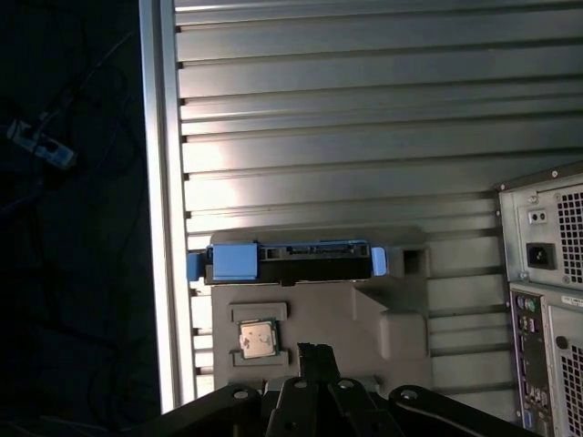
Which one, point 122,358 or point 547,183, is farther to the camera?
point 122,358

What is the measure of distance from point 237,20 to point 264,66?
0.190 feet

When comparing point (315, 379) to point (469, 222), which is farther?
point (469, 222)

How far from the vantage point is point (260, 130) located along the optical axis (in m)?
0.38

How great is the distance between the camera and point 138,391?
1164 millimetres

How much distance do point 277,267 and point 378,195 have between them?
0.20m

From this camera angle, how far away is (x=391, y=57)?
15.05 inches

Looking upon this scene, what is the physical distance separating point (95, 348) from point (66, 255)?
0.32 meters

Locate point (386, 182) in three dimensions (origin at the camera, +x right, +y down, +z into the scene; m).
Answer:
(0.099, -0.043, 0.376)

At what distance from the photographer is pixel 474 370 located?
36.7cm

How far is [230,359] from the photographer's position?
1.135 ft

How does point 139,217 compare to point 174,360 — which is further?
point 139,217

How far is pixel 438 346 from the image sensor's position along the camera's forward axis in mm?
368

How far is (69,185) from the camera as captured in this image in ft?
3.87

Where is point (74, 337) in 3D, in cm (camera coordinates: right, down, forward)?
(-70.6, 37.0, 115.8)

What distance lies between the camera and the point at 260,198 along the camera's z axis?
1.225ft

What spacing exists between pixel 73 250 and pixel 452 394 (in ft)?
3.92
